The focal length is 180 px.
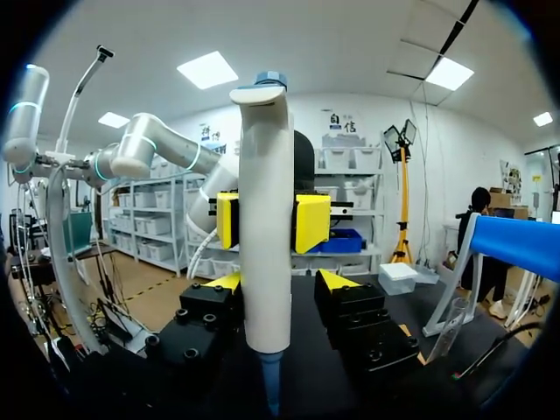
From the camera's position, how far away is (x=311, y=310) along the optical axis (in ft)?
1.445

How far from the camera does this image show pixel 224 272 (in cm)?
198.4

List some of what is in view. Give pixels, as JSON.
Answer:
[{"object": "tipped pipette", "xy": [265, 219]}]

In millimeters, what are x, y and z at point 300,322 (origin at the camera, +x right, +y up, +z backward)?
(41, -289, -384)

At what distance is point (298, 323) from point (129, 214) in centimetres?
383.2

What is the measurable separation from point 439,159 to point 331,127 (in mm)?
1762

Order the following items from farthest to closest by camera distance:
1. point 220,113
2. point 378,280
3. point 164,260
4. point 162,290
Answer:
1. point 220,113
2. point 164,260
3. point 162,290
4. point 378,280

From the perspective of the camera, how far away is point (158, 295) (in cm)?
155.6

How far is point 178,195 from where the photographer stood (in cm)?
233.0

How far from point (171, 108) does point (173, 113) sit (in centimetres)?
19.0

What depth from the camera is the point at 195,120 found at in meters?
2.718

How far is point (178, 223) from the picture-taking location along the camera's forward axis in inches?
92.52

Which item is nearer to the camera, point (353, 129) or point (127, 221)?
point (353, 129)

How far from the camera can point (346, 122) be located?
2.251 meters

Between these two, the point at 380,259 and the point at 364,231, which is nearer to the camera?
the point at 380,259

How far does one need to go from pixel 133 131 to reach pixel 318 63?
6.954ft

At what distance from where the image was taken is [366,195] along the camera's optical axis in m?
1.713

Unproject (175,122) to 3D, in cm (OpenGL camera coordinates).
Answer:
(-205.0, 154.1, -281.8)
